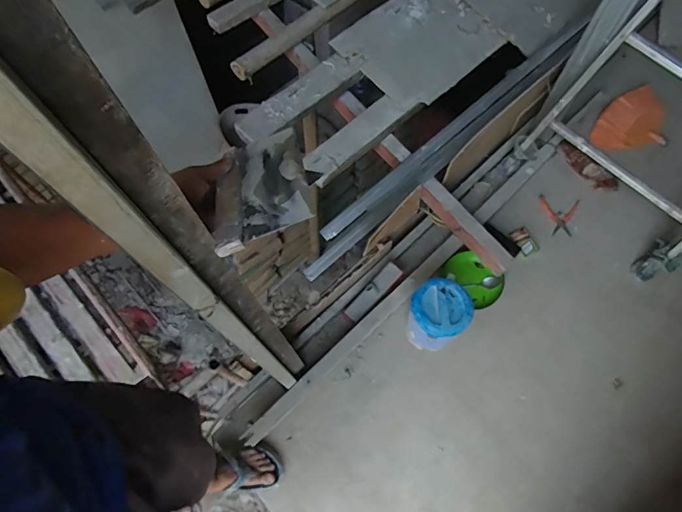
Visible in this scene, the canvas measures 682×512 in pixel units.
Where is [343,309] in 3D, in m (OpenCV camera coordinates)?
(0.009, 0.172, 1.412)

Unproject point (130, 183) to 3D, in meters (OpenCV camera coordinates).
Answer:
(-0.172, -0.059, 0.362)

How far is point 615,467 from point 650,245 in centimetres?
70.1

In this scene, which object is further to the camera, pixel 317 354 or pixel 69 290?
pixel 69 290

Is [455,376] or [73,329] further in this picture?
[73,329]

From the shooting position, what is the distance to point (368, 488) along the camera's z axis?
1236mm

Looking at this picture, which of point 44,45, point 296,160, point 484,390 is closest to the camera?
point 44,45

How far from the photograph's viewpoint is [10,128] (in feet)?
0.840

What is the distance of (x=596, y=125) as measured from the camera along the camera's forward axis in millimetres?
1646

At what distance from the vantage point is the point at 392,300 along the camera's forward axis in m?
1.362

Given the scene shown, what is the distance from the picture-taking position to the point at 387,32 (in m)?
1.551

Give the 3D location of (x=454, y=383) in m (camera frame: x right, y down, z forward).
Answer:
(0.342, 0.384, 1.332)

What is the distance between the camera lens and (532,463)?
4.138 feet

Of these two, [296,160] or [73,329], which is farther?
[73,329]

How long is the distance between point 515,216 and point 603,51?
54.0 cm

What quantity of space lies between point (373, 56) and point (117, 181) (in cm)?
134.3

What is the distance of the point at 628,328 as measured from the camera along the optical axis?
54.33 inches

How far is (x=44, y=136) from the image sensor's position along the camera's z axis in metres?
0.270

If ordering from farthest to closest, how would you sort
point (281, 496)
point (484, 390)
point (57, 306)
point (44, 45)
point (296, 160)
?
point (57, 306)
point (484, 390)
point (281, 496)
point (296, 160)
point (44, 45)

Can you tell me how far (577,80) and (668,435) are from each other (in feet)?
3.530

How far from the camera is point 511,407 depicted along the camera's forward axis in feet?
4.335

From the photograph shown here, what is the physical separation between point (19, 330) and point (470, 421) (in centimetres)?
153.6

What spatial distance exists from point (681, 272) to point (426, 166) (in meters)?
0.884
